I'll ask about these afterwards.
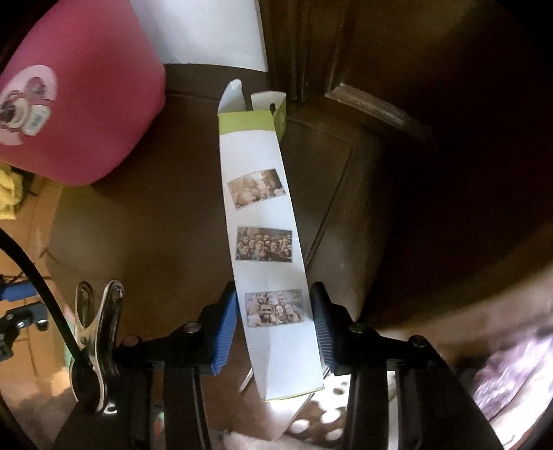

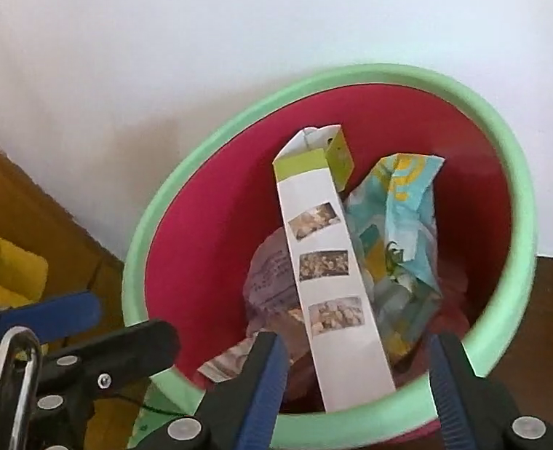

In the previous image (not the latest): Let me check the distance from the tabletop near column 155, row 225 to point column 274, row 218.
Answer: Somewhere around 12.3 centimeters.
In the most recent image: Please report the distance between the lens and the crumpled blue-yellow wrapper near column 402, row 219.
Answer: Somewhere near 27.4 centimeters.
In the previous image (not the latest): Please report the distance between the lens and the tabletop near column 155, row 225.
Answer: 17.7 centimeters, roughly.
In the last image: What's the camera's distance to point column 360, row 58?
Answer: It's roughly 29.3 centimeters from the lens.
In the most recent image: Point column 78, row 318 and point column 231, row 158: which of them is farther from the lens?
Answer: My answer is point column 231, row 158.
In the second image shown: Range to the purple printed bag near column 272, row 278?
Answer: Looks like 34.5 centimeters.
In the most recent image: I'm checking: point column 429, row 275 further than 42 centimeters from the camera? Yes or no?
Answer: no
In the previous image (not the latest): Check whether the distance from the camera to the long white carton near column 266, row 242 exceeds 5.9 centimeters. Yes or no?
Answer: yes
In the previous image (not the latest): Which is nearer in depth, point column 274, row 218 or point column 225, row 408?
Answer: That would be point column 274, row 218.
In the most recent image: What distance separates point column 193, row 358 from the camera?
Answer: Roughly 29.1 centimeters from the viewpoint.
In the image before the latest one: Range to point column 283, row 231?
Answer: That's 12.3 centimeters.
